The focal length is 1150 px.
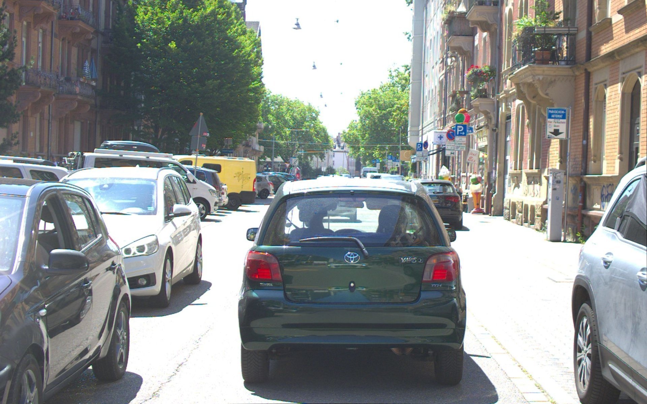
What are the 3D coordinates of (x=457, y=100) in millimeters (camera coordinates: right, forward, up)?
(7944, 67343, 5627)

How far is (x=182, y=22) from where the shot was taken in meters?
61.1

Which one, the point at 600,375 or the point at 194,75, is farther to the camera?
the point at 194,75

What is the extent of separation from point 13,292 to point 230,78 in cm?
5586

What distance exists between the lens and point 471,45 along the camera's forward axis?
56.3 metres

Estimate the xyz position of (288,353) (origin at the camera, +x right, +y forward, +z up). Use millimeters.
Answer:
(-224, 7797, -1047)

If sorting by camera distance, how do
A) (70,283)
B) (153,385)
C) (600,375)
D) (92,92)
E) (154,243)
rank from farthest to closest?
(92,92)
(154,243)
(153,385)
(600,375)
(70,283)

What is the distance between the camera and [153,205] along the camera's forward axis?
49.6 ft

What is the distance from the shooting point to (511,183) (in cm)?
4325

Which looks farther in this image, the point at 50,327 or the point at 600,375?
the point at 600,375

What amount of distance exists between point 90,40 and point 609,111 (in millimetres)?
38086

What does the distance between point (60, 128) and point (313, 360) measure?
48.7 m

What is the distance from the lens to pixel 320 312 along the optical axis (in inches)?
309

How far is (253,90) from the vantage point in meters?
64.5

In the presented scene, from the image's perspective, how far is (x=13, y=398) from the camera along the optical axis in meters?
5.83

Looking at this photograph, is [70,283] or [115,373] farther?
[115,373]

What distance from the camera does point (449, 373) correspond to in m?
8.19

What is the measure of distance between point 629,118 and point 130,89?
4224 cm

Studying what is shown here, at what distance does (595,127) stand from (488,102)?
19563 millimetres

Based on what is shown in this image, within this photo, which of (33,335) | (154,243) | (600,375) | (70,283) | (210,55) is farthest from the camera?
(210,55)

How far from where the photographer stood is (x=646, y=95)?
78.8 feet

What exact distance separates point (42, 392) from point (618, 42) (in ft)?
70.3

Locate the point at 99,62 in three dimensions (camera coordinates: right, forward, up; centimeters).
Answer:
(-1109, 5785, 672)
